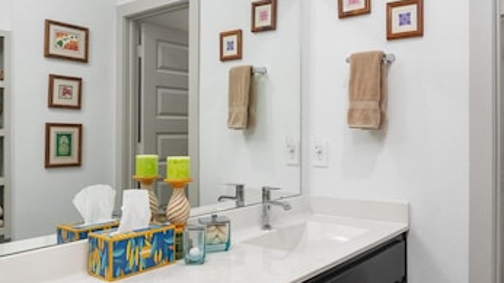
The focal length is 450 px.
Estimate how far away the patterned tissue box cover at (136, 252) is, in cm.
125.2
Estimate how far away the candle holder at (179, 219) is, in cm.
148.2
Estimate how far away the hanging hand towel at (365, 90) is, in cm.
195.4
